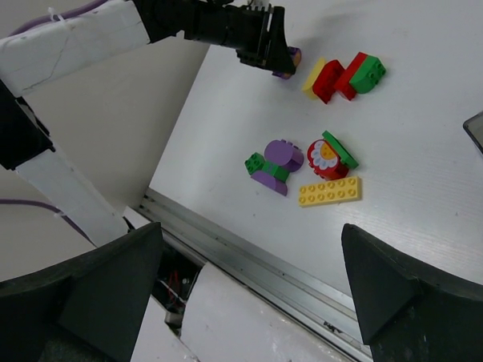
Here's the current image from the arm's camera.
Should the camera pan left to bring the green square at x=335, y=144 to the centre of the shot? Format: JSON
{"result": "no"}
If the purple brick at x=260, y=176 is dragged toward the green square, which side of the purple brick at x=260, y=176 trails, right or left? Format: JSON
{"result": "left"}
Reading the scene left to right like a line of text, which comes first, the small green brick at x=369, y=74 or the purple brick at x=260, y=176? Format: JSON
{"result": "the purple brick"}
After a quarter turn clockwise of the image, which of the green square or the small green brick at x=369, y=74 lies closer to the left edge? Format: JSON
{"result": "the green square"}
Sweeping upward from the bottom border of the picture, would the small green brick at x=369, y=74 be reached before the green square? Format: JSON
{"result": "no"}
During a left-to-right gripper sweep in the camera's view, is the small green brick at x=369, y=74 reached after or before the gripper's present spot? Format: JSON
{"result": "after"}
